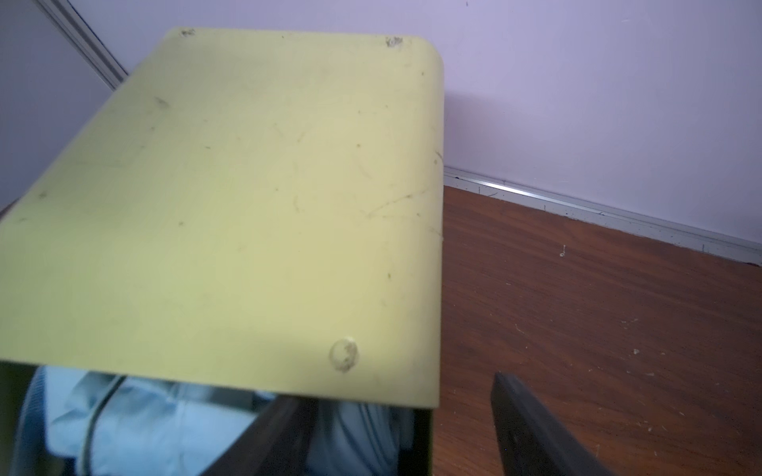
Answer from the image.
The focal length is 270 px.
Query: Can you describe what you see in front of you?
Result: A pale yellow panel with a rounded edge and some scuff marks takes up much of the view, with bundled light blue material tucked beneath it. To the right is a brown wood-grain surface, and behind everything is a plain pale wall with a metallic strip along its base. Dark, blurry shapes that look like my gripper's fingers are at the bottom.
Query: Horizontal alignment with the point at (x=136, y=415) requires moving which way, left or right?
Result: I'm going with left.
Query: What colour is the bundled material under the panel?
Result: It's light blue.
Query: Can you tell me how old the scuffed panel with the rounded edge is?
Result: I can't tell its age from what I see, even though it has some marks on it.
